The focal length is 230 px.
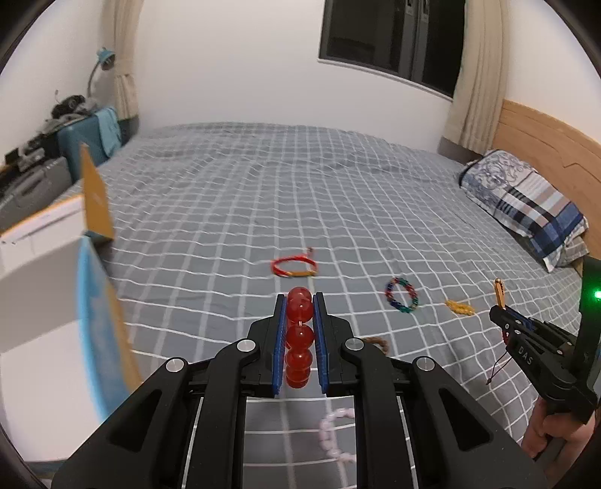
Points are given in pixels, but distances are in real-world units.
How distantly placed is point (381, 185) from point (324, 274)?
20.66 inches

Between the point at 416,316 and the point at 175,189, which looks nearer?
the point at 416,316

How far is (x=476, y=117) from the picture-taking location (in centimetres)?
83.0

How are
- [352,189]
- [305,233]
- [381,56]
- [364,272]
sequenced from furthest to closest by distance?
[381,56] → [352,189] → [305,233] → [364,272]

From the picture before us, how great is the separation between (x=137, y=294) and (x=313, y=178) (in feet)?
1.941

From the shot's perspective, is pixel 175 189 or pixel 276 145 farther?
pixel 276 145

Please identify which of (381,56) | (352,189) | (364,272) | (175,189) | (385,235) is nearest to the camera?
(364,272)

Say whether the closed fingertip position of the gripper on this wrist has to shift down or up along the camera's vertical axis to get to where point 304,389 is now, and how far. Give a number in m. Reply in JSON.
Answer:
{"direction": "down", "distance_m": 0.119}

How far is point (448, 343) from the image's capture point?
268 millimetres

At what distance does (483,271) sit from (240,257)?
1.678ft

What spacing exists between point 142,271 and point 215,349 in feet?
0.609

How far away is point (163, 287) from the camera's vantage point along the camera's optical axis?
0.289m

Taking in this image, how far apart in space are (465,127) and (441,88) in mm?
289

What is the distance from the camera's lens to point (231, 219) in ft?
1.526

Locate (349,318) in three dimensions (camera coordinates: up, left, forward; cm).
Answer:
(-9.5, -6.7, 29.4)

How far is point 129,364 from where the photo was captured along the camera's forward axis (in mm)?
173

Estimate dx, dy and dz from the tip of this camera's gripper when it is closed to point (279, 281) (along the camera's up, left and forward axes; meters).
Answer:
(-0.015, 0.028, 0.202)

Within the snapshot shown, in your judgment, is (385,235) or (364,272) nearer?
(364,272)

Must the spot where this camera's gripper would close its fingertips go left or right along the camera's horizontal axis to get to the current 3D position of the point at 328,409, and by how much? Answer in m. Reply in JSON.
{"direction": "right", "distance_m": 0.031}

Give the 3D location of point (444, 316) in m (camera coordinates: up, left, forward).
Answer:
(-0.112, -0.238, 0.311)

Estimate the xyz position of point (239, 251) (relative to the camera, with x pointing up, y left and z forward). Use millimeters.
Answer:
(-8, 100, 381)

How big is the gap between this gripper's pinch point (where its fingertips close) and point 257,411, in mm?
151

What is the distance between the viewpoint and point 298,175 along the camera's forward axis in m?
0.716

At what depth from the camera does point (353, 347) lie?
0.242 ft

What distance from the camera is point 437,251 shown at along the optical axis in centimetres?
45.2

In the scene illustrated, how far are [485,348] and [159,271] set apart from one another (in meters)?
0.542

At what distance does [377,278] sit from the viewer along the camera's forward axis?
365mm
